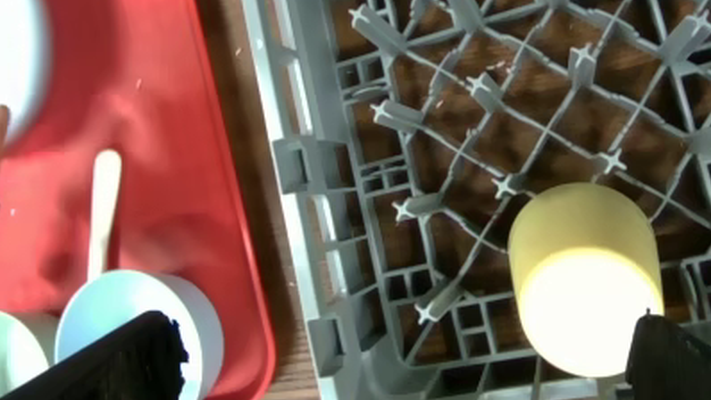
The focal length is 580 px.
If the red tray at (131, 100) is the target, which direction of camera turn would correct the aim, left or right? Answer in JSON. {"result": "left"}
Which side of the photo is the yellow cup on, left or right? Answer in JSON. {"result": "right"}
